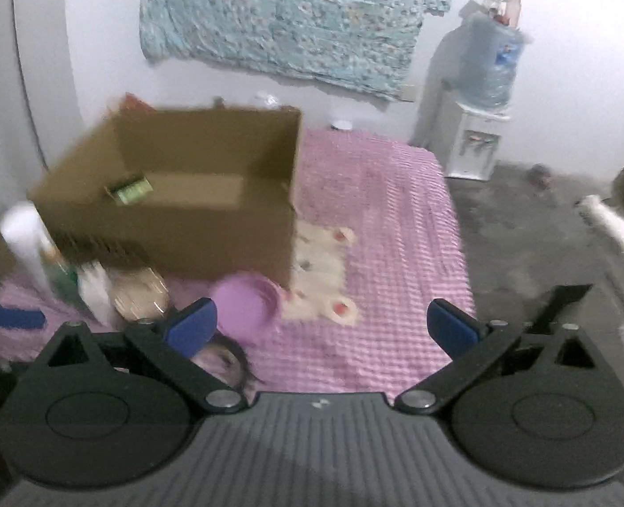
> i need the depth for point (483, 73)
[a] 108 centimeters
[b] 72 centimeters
[a]
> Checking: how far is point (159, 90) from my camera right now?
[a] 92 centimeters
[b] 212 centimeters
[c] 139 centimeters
[c]
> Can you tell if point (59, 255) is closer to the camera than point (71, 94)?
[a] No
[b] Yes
[b]
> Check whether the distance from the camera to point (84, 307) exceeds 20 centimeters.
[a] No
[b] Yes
[b]
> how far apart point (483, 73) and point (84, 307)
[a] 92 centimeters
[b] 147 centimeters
[b]
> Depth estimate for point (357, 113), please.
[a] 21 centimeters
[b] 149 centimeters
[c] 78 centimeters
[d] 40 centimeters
[b]
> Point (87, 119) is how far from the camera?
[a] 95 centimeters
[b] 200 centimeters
[a]
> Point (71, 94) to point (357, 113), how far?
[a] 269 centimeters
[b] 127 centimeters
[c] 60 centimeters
[b]
